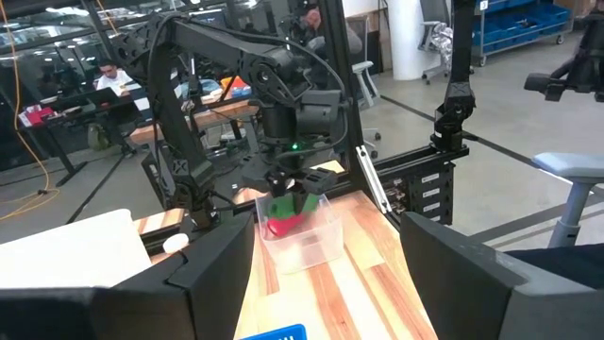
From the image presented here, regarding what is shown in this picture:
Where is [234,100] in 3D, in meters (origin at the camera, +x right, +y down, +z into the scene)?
(-0.428, -0.446, 1.882)

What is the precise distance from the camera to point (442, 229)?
0.292ft

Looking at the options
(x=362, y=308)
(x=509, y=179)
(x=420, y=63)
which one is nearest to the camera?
(x=362, y=308)

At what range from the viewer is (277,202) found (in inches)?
22.16

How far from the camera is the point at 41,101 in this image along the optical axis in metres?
3.64

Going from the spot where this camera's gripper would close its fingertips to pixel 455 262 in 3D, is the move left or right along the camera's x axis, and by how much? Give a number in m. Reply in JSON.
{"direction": "right", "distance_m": 0.027}

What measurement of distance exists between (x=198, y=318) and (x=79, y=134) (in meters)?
4.78

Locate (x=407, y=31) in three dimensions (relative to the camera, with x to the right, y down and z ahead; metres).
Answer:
(1.410, -1.931, 4.151)

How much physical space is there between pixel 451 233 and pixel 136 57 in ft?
1.78

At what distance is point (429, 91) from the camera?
403.8 cm

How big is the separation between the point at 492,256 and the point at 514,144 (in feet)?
9.37

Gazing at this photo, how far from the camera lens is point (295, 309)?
459 mm

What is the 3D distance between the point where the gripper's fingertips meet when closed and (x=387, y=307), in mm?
379

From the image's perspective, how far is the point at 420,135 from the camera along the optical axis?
2.91 m

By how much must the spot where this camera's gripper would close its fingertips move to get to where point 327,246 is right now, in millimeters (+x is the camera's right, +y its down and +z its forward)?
(31, 106, 414)

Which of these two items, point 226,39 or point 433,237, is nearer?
point 433,237

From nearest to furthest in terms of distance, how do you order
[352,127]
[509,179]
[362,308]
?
1. [362,308]
2. [352,127]
3. [509,179]

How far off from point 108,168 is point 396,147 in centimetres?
342.4

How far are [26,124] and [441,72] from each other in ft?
17.82

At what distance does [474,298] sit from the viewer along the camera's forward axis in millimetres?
68

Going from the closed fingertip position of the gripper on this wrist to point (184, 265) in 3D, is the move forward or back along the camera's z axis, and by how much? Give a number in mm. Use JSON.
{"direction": "back", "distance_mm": 43}

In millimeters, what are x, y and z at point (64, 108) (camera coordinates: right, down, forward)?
(-2922, -791, 3688)

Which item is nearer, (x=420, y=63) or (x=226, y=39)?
(x=226, y=39)

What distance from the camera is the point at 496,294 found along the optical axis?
61 mm

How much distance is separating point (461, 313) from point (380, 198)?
0.58 meters

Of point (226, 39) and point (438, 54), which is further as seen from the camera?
point (438, 54)

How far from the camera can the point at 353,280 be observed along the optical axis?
1.593 ft
